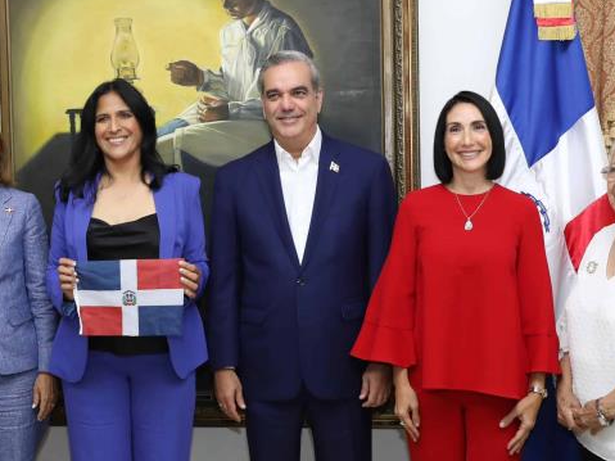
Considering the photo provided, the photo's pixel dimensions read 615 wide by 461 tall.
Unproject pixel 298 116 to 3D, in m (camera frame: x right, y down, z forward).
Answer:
(-0.03, -0.35, 2.65)

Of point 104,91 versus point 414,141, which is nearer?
point 104,91

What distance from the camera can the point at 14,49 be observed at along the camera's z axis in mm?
3395

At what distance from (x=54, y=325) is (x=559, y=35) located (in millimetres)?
1997

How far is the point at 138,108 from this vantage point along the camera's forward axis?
2.59m

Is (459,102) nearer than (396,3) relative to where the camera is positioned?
Yes

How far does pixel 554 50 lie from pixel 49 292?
77.7 inches

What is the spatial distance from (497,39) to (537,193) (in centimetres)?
68

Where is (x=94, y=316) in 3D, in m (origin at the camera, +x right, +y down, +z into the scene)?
(-0.61, 0.25, 2.44)

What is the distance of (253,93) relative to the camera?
338 centimetres

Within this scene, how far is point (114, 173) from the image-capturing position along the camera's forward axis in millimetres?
2636

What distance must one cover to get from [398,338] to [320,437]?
42 cm

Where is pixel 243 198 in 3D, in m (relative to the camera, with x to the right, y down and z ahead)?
(-0.20, -0.10, 2.66)

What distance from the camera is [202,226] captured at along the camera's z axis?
266 centimetres

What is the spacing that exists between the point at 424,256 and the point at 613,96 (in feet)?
4.08

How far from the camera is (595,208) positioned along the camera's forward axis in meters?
3.08

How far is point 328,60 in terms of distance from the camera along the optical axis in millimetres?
3363

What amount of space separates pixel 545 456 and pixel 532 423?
75 cm

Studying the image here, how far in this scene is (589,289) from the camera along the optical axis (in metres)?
2.50

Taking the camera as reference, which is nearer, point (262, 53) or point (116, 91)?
point (116, 91)

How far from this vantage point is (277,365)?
103 inches
